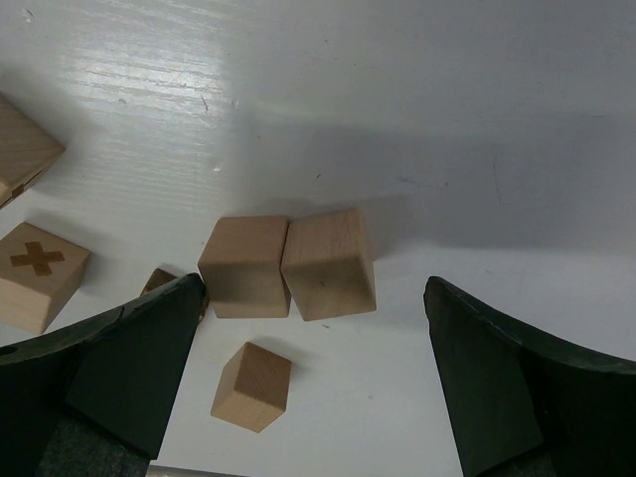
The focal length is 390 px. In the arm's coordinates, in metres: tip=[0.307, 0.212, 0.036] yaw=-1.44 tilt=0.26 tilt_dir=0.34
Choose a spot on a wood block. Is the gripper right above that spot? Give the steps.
Wood block: pixel (328, 263)
Spot straight below the gripper: (312, 284)
Gap right in the image ≈ 0.006 m
Gap up in the image ≈ 0.014 m
Image right, in the arm's axes = (cos(yaw), sin(yaw)) = (cos(-1.44), sin(-1.44)) = (0.130, -0.991)
Image up, in the arm's axes = (-sin(yaw), cos(yaw)) = (0.991, 0.130)
Move = gap right · image right + gap up · image up = 0.006 · (0.130, -0.991) + 0.014 · (0.991, 0.130) = (0.015, -0.004) m
New position = tip + move = (0.307, 0.212) + (0.015, -0.004) = (0.322, 0.208) m
Distance to move = √(0.015² + (-0.004)²) = 0.016 m
Lined up (within 0.02 m)? 0.016 < 0.02, so yes
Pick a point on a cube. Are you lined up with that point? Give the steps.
Cube: pixel (43, 265)
Spot straight below the gripper: (312, 284)
Gap right in the image ≈ -0.113 m
Gap up in the image ≈ 0.000 m
Image right, in the arm's axes = (cos(yaw), sin(yaw)) = (cos(-1.44), sin(-1.44)) = (0.130, -0.991)
Image up, in the arm's axes = (-sin(yaw), cos(yaw)) = (0.991, 0.130)
Move = gap right · image right + gap up · image up = -0.113 · (0.130, -0.991) + 0.000 · (0.991, 0.130) = (-0.015, 0.112) m
New position = tip + move = (0.307, 0.212) + (-0.015, 0.112) = (0.292, 0.324) m
Distance to move = √((-0.015)² + 0.112²) = 0.113 m
Lined up (within 0.02 m)? 0.113 ≥ 0.02, so no
